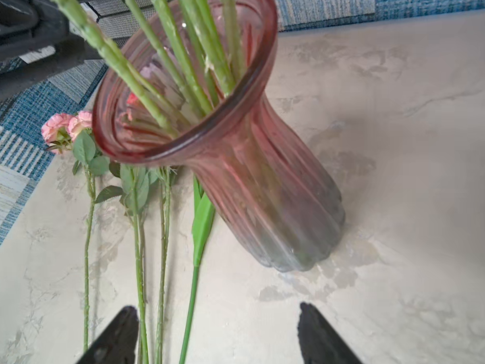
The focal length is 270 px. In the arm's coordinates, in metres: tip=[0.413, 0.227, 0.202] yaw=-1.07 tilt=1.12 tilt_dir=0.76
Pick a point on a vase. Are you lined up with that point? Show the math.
Vase: at (274, 195)
Where the gripper would land if lowered vertically: (321, 351)
Offset right in the image ~ 0.008 m (measured in the arm's xy plane; from this camera angle, the point appears left of the landing spot)
Offset up in the image ~ 0.078 m
Image right, in the arm's axes = (cos(yaw), sin(yaw)) = (cos(-1.07), sin(-1.07)) = (0.480, -0.877)
Image up, in the arm's axes = (-sin(yaw), cos(yaw)) = (0.877, 0.480)
Move = offset right * image right + offset up * image up = 0.008 * (0.480, -0.877) + 0.078 * (0.877, 0.480) = (0.072, 0.030) m
Target = tip + move = (0.413, 0.227) + (0.072, 0.030) = (0.485, 0.257) m
Distance to move = sqrt(0.072**2 + 0.030**2) = 0.078 m
Lined up (within 0.02 m)? 0.078 >= 0.02, so no
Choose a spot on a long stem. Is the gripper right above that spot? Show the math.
Long stem: at (194, 287)
Where the gripper would land if lowered vertically: (321, 351)
Offset right in the image ~ -0.129 m
Offset up in the image ~ 0.060 m
Image right, in the arm's axes = (cos(yaw), sin(yaw)) = (cos(-1.07), sin(-1.07)) = (0.480, -0.877)
Image up, in the arm's axes = (-sin(yaw), cos(yaw)) = (0.877, 0.480)
Move = offset right * image right + offset up * image up = -0.129 * (0.480, -0.877) + 0.060 * (0.877, 0.480) = (-0.009, 0.142) m
Target = tip + move = (0.413, 0.227) + (-0.009, 0.142) = (0.404, 0.369) m
Distance to move = sqrt((-0.009)**2 + 0.142**2) = 0.142 m
Lined up (within 0.02 m)? 0.142 >= 0.02, so no
